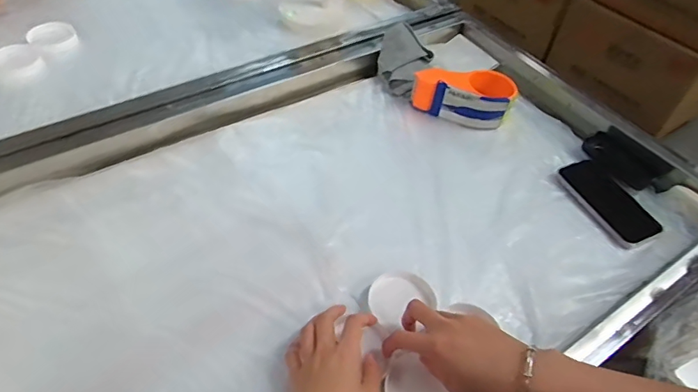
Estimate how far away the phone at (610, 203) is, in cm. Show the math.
Edge pixels: (568, 164), (646, 242)
True size across the line of sight ≈ 15.4 cm
Size in pixels = √((646 - 568)² + (242 - 164)²) = 110 px
Focal length ≈ 480 px
Depth = focal length · true size / size in pixels = 480 · 15.4 / 110 = 67.2 cm
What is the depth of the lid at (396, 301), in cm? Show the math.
Edge pixels: (371, 313), (426, 281)
True size across the line of sight ≈ 7.4 cm
Size in pixels = √((426 - 371)² + (313 - 281)²) = 64 px
Depth = focal length · true size / size in pixels = 480 · 7.4 / 64 = 55.5 cm
